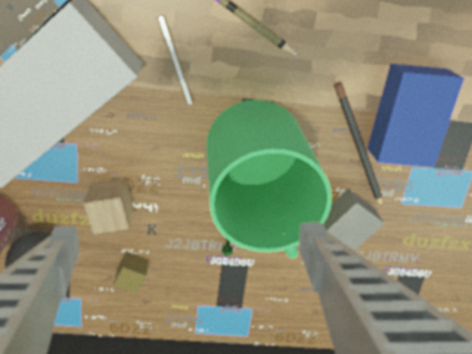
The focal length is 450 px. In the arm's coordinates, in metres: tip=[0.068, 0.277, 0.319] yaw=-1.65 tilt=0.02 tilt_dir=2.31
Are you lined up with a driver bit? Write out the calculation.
Driver bit: pixel (174, 59)
Where the gripper would land: (190, 49)
Offset right in the image: about -0.014 m
Offset up in the image: about -0.008 m
Image right, in the arm's axes = (cos(yaw), sin(yaw)) = (cos(-1.65), sin(-1.65)) = (-0.079, -0.997)
Image up, in the arm's axes = (-sin(yaw), cos(yaw)) = (0.997, -0.079)
Move = offset right * image right + offset up * image up = -0.014 * (-0.079, -0.997) + (-0.008) * (0.997, -0.079) = (-0.007, 0.015) m
Target = tip + move = (0.068, 0.277) + (-0.007, 0.015) = (0.061, 0.292) m
Distance to move = sqrt((-0.007)^2 + 0.015^2) = 0.017 m
Lined up (within 0.02 m)? 0.017 < 0.02, so yes
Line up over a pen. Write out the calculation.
Pen: pixel (250, 21)
Where the gripper would land: (190, 49)
Offset right in the image: about 0.049 m
Offset up in the image: about 0.025 m
Image right, in the arm's axes = (cos(yaw), sin(yaw)) = (cos(-1.65), sin(-1.65)) = (-0.079, -0.997)
Image up, in the arm's axes = (-sin(yaw), cos(yaw)) = (0.997, -0.079)
Move = offset right * image right + offset up * image up = 0.049 * (-0.079, -0.997) + 0.025 * (0.997, -0.079) = (0.021, -0.051) m
Target = tip + move = (0.068, 0.277) + (0.021, -0.051) = (0.089, 0.226) m
Distance to move = sqrt(0.021^2 + (-0.051)^2) = 0.055 m
Lined up before moving (within 0.02 m)? 0.055 >= 0.02, so no
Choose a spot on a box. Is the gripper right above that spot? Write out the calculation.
Box: pixel (40, 93)
Where the gripper would land: (190, 49)
Offset right in the image: about -0.120 m
Offset up in the image: about -0.025 m
Image right, in the arm's axes = (cos(yaw), sin(yaw)) = (cos(-1.65), sin(-1.65)) = (-0.079, -0.997)
Image up, in the arm's axes = (-sin(yaw), cos(yaw)) = (0.997, -0.079)
Move = offset right * image right + offset up * image up = -0.120 * (-0.079, -0.997) + (-0.025) * (0.997, -0.079) = (-0.015, 0.122) m
Target = tip + move = (0.068, 0.277) + (-0.015, 0.122) = (0.053, 0.399) m
Distance to move = sqrt((-0.015)^2 + 0.122^2) = 0.123 m
Lined up (within 0.02 m)? 0.123 >= 0.02, so no
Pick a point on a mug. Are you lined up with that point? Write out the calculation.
Mug: pixel (266, 182)
Where the gripper would land: (190, 49)
Offset right in the image: about 0.072 m
Offset up in the image: about -0.131 m
Image right, in the arm's axes = (cos(yaw), sin(yaw)) = (cos(-1.65), sin(-1.65)) = (-0.079, -0.997)
Image up, in the arm's axes = (-sin(yaw), cos(yaw)) = (0.997, -0.079)
Move = offset right * image right + offset up * image up = 0.072 * (-0.079, -0.997) + (-0.131) * (0.997, -0.079) = (-0.136, -0.061) m
Target = tip + move = (0.068, 0.277) + (-0.136, -0.061) = (-0.068, 0.216) m
Distance to move = sqrt((-0.136)^2 + (-0.061)^2) = 0.149 m
Lined up (within 0.02 m)? 0.149 >= 0.02, so no
